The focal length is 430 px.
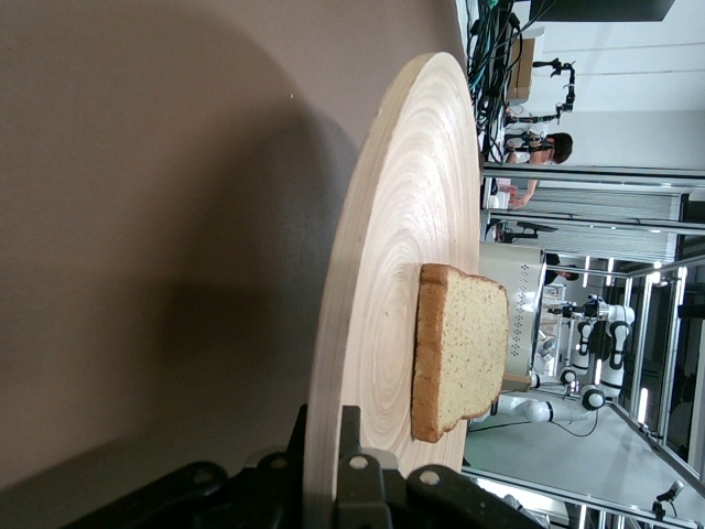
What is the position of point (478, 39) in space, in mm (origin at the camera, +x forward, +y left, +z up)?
(846, -245, 460)

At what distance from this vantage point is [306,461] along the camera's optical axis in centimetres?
10.3

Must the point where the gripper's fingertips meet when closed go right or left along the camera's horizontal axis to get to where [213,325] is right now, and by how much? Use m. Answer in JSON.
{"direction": "left", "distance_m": 0.051}

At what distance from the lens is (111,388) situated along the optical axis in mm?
142

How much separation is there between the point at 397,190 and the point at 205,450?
148 mm

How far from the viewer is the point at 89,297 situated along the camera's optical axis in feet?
0.429

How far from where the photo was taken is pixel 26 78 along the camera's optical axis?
0.108 metres

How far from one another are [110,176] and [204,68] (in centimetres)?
6.1

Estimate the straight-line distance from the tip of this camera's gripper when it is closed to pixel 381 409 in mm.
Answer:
61

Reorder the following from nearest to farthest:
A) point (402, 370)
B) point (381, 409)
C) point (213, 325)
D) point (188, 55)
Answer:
point (188, 55)
point (213, 325)
point (381, 409)
point (402, 370)

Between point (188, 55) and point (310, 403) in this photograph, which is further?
point (188, 55)

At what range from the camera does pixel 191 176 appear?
163 millimetres

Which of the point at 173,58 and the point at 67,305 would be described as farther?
the point at 173,58

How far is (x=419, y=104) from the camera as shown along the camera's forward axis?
0.681ft

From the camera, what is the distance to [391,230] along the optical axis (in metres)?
0.212

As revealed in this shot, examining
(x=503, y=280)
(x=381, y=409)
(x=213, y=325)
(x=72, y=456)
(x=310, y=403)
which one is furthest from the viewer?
(x=503, y=280)

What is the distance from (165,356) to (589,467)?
8.182ft

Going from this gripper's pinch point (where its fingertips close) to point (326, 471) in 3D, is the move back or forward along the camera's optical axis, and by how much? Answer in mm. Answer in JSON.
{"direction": "back", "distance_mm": 62}

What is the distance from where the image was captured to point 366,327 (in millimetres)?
194

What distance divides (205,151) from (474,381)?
0.233 metres

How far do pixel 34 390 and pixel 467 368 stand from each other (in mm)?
245

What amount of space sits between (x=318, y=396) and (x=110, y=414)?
0.272 feet

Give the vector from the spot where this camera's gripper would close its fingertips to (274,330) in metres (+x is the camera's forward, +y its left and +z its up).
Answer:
(0.068, 0.034, 0.029)

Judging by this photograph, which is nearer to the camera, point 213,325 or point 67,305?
point 67,305

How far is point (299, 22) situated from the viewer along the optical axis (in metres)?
0.226

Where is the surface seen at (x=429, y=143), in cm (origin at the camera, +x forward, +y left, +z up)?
(23.7, -4.1, 7.0)

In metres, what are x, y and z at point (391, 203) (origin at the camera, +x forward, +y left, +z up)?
(0.206, -0.017, 0.032)
